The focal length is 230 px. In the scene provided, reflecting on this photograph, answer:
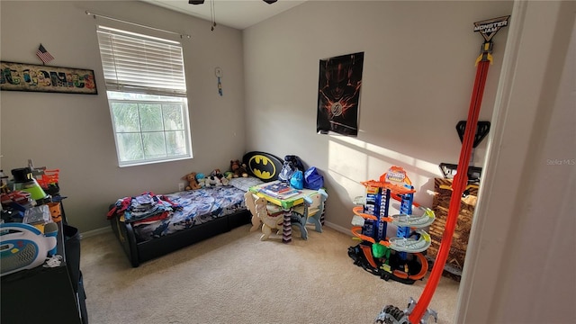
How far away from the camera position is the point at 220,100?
3389 millimetres

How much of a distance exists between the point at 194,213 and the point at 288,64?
6.99 ft

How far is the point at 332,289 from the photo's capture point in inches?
71.9

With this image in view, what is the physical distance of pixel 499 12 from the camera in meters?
1.57

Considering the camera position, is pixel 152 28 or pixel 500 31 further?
pixel 152 28

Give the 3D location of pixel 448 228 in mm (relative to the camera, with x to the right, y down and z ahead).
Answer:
(948, 390, 1340)

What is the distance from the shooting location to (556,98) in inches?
12.4

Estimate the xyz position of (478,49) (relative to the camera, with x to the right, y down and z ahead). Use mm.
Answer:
(1391, -819, 1660)

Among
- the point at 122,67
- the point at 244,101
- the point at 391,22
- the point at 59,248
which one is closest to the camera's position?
the point at 59,248

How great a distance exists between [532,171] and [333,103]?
2.30 meters

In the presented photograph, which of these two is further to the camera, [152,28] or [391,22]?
[152,28]

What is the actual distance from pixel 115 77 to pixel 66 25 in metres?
0.56

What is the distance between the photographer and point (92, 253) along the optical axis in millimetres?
2266

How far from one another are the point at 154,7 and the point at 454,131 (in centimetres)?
342

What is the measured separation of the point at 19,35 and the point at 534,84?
11.2 ft

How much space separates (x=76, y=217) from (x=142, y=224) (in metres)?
1.02

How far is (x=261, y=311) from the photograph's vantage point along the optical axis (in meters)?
1.62

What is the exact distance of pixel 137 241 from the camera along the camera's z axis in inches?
81.8

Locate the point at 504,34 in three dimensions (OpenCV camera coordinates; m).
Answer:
(1.47, -0.86, 1.54)

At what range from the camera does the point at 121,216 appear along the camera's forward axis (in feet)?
7.44

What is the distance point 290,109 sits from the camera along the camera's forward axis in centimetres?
302

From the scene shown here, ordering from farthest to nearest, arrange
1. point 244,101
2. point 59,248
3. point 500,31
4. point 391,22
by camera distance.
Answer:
point 244,101 → point 391,22 → point 500,31 → point 59,248

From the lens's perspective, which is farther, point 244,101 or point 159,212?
point 244,101
